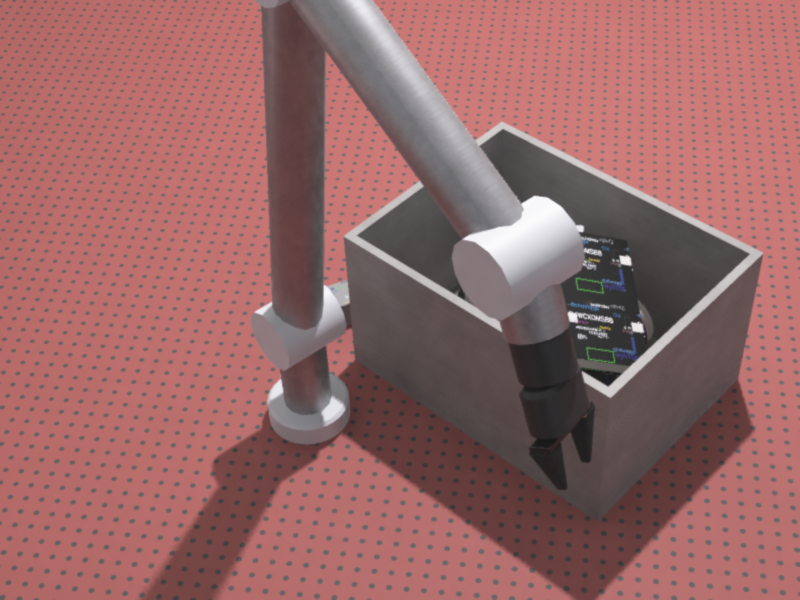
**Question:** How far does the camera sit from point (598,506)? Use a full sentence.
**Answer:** Point (598,506) appears at a camera distance of 5.1 ft.

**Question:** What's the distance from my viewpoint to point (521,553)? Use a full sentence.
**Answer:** Measured from the camera, point (521,553) is 5.1 ft away.

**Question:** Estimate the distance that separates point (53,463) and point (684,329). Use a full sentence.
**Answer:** Taking depth into account, point (53,463) and point (684,329) are 2.6 ft apart.

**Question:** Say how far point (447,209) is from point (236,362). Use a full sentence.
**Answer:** A string stretched from point (447,209) to point (236,362) would measure 2.3 ft.

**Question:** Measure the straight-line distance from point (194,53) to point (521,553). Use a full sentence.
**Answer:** Taking depth into account, point (194,53) and point (521,553) are 3.8 ft apart.

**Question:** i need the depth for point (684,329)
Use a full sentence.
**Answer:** The estimated depth of point (684,329) from the camera is 4.9 ft.

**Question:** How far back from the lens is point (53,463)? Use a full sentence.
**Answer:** Seen from the camera, point (53,463) lies at a depth of 5.5 ft.

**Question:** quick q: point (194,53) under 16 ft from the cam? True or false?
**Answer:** true

